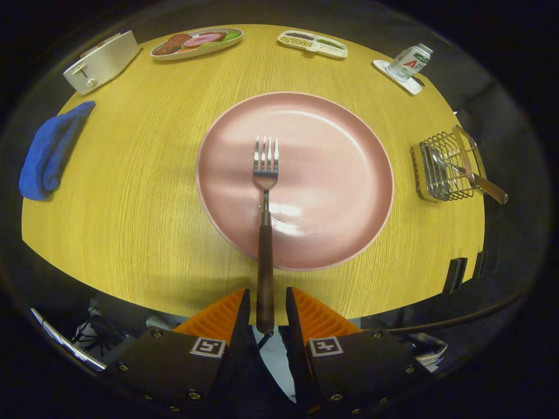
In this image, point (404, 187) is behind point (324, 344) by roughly 15.8 centimetres.
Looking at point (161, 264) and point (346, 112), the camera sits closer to point (161, 264).
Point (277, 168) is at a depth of 18.0 centimetres.
